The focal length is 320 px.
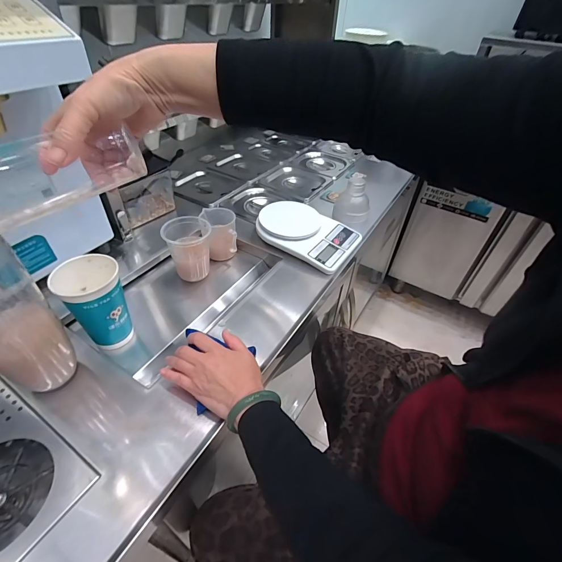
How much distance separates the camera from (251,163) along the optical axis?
3.059 ft

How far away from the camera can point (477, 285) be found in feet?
4.195

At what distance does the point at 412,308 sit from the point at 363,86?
1.404 metres

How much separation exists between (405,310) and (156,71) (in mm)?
1455

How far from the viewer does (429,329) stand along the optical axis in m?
1.439

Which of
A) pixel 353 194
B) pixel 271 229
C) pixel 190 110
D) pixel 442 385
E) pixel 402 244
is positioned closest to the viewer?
pixel 190 110

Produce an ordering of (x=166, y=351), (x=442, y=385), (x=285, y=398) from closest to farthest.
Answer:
(x=442, y=385), (x=166, y=351), (x=285, y=398)

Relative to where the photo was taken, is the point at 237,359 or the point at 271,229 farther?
the point at 271,229

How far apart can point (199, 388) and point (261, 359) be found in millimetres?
753

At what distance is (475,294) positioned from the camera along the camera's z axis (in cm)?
130.0

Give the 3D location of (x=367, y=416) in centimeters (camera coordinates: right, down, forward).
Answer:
(13.9, 21.8, 50.6)

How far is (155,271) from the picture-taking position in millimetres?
648

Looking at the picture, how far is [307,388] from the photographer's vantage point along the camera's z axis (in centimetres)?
118.4

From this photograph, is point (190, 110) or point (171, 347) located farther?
point (171, 347)

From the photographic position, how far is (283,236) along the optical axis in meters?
0.646

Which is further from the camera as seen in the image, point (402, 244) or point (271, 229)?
point (402, 244)

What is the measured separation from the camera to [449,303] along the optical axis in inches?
60.41

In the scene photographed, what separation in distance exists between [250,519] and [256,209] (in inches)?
24.55

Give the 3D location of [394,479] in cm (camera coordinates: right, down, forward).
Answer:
(12.5, 22.0, 35.0)

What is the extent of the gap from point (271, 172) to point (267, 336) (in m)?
0.565

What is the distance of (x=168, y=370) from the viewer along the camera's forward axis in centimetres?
42.3

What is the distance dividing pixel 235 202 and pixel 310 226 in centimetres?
23.1

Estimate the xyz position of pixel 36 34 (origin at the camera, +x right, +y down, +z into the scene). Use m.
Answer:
(-0.260, -0.262, 0.336)
